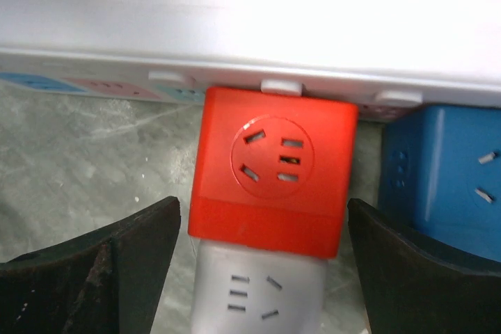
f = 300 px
Asked to hand over the right-hand one of the two as seen in the picture, which would you give, the blue cube plug near (481, 181) or the strip near (266, 41)?
=> the blue cube plug
Using top-left origin pixel coordinates, which of the strip near (266, 41) or the red cube plug near (273, 170) has the maximum vertical coordinate?
=> the red cube plug
If someone looked at this image through the back of the sheet, on which side of the blue cube plug near (481, 181) would they see the strip near (266, 41), right or left?
=> right
